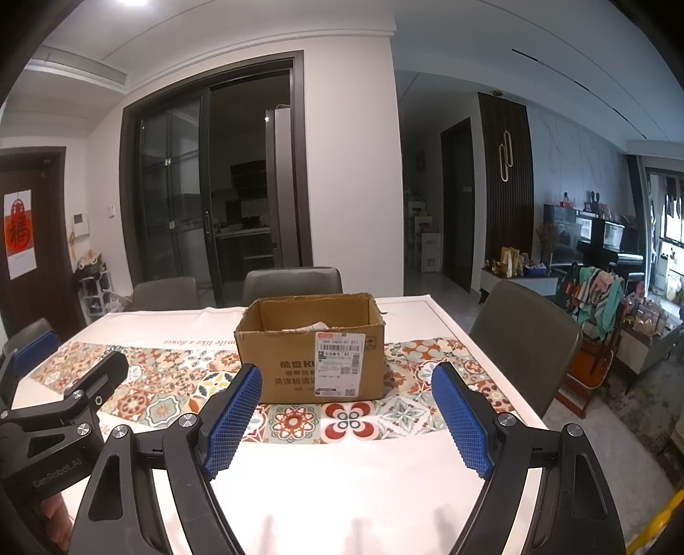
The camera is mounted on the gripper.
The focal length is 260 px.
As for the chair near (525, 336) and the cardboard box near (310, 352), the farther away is the chair.
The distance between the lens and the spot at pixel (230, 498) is 243 mm.
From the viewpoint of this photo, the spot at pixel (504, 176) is 2148 mm away.
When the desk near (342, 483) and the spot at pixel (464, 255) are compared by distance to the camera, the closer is the desk near (342, 483).
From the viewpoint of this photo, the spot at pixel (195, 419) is 72 mm away.
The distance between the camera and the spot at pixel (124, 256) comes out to 1576 mm.
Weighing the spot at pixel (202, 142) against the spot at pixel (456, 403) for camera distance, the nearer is the spot at pixel (456, 403).
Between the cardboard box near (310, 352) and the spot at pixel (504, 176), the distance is 2749 mm.
